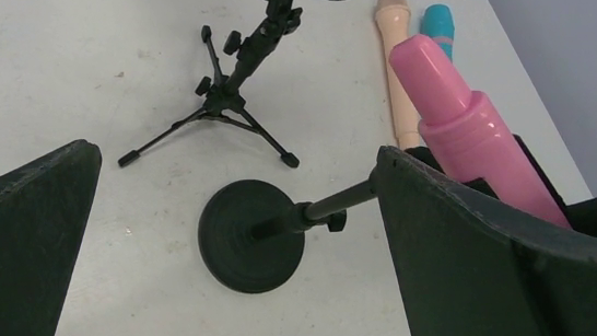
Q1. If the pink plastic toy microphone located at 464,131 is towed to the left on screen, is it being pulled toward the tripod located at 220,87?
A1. yes

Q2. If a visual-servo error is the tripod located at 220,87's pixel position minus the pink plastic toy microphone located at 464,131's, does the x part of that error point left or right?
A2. left

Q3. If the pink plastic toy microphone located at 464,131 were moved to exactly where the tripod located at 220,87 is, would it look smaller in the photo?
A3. yes

